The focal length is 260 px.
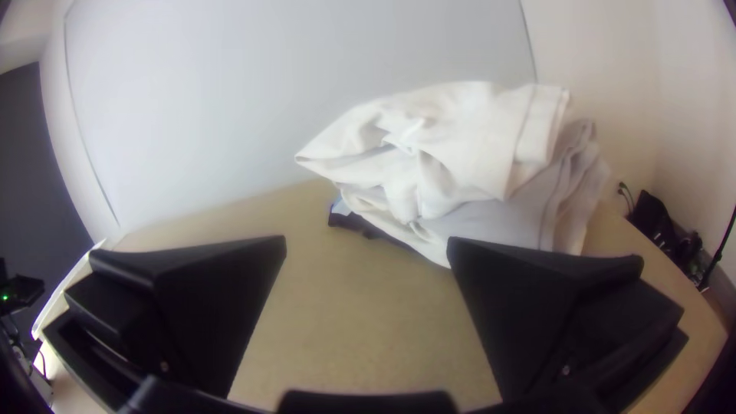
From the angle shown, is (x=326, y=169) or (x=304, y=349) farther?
(x=326, y=169)

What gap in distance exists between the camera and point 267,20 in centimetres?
57.2

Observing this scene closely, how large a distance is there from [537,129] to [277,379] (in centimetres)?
27.6

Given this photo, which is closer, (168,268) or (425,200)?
(168,268)

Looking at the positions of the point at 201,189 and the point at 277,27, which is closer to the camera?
the point at 277,27

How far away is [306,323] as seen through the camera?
221mm

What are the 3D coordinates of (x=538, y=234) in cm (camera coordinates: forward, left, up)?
(13.3, -10.3, -3.6)

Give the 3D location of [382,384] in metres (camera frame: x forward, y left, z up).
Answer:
(0.148, -0.010, -0.153)

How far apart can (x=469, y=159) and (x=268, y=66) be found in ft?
2.067

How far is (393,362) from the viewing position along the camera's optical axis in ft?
0.539

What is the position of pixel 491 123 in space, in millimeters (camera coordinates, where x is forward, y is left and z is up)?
(163, -83, 35)

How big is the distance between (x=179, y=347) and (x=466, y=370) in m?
0.181

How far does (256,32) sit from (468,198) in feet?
2.230

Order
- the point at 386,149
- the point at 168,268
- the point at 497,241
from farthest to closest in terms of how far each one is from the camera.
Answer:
the point at 386,149 > the point at 497,241 > the point at 168,268

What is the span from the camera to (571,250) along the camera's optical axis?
0.133 meters

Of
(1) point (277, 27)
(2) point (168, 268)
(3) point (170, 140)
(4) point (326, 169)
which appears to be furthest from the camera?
(3) point (170, 140)

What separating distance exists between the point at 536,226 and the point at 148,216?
123.3 cm

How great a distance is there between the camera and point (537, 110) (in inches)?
6.04

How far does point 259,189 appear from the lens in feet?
2.497

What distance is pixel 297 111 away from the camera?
0.673 metres

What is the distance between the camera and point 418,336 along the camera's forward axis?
181 mm

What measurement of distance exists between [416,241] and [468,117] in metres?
0.132

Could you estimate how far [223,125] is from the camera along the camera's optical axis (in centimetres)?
67.7
